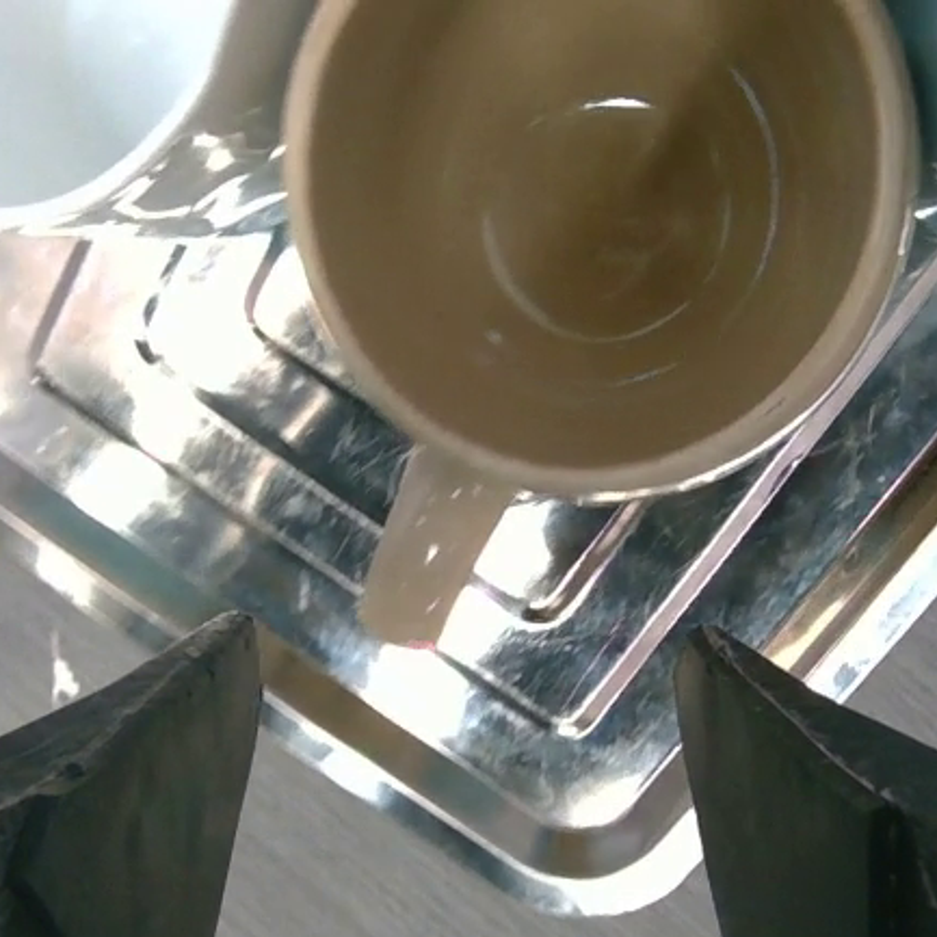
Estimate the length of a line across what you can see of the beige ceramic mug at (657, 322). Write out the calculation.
Real size ≈ 7.9 cm
Endpoints: (323, 322), (875, 322)
Apparent size = 875 - 323 = 552 px
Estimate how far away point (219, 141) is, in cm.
15.0
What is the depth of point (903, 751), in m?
0.092
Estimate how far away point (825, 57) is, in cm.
12.8
